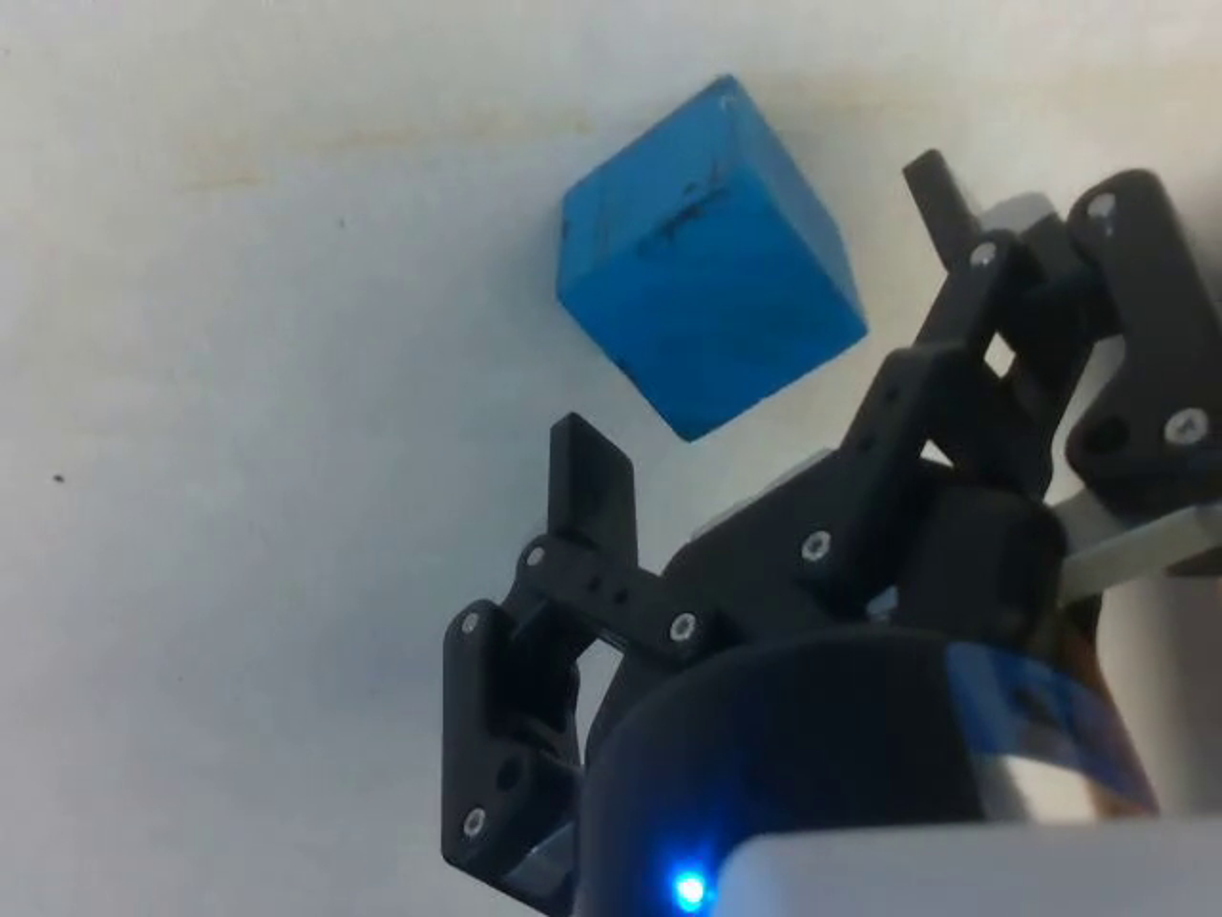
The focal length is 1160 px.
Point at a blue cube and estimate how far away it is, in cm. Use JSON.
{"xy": [707, 285], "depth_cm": 23.7}
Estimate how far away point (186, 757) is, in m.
0.419
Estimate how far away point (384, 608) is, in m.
0.371
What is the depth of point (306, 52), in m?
0.261
